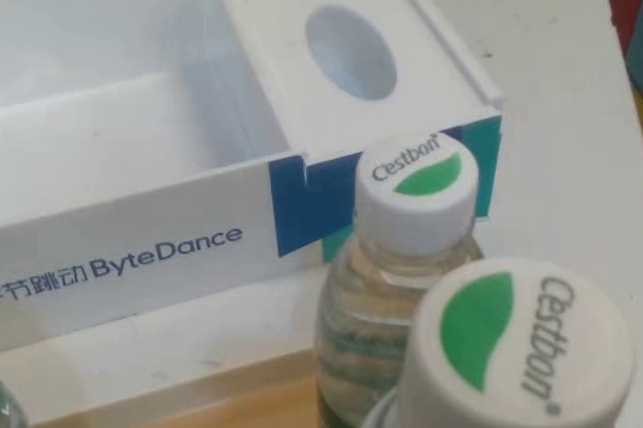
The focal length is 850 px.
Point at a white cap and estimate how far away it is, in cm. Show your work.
Location: (416, 181)
Opposite edges: (355, 193), (476, 193)
Span in pixels = 476 - 355 = 121 px
Physical span ≈ 3.1 cm
Distance from the camera = focal length · physical span / span in pixels = 850 · 3.1 / 121 = 21.8 cm
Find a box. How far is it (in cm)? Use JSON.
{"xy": [89, 159], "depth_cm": 51.5}
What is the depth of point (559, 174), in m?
0.495
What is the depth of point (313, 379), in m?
0.405
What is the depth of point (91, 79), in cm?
55.0
